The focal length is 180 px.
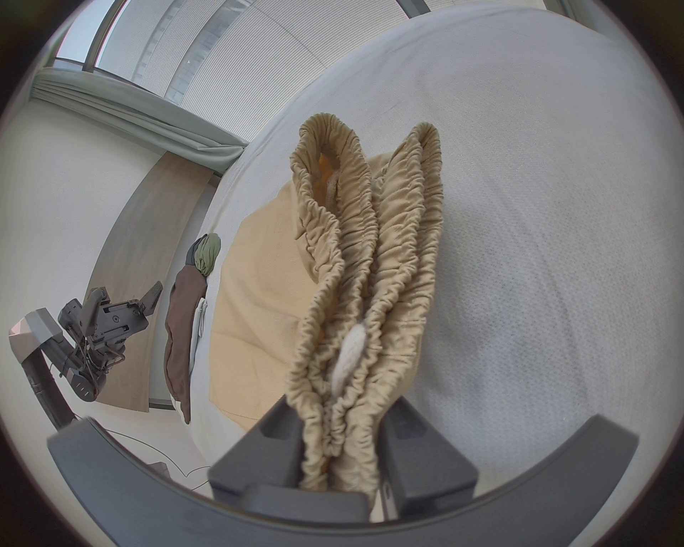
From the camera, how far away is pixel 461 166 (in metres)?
0.089

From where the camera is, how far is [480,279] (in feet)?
0.232

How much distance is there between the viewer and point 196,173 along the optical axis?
973mm

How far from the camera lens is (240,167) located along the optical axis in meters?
0.669

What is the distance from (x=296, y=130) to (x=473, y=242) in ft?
1.419

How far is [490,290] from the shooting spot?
0.218 feet

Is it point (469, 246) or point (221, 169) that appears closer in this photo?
point (469, 246)

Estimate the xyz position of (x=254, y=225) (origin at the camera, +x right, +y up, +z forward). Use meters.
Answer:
(-0.112, 0.063, 0.223)

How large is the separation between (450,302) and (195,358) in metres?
0.503

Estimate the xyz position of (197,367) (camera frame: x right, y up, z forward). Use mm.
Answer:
(-300, -197, 300)

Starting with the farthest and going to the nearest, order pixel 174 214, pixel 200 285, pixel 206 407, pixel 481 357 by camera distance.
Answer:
pixel 174 214, pixel 200 285, pixel 206 407, pixel 481 357

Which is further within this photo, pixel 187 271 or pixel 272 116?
pixel 272 116

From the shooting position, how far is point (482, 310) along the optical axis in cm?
6.7

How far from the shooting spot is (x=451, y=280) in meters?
0.079

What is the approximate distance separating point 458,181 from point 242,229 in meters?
0.249

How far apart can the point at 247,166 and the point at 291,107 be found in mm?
329

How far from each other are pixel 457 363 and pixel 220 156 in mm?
1438

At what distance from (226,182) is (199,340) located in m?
0.804

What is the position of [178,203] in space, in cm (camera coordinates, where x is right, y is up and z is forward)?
(-98.5, 43.0, 85.1)

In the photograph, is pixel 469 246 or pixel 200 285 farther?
pixel 200 285

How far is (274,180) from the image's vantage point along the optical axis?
287 millimetres

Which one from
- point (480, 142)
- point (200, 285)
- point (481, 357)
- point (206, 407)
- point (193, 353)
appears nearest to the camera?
point (481, 357)

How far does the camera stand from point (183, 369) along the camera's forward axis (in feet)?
1.055
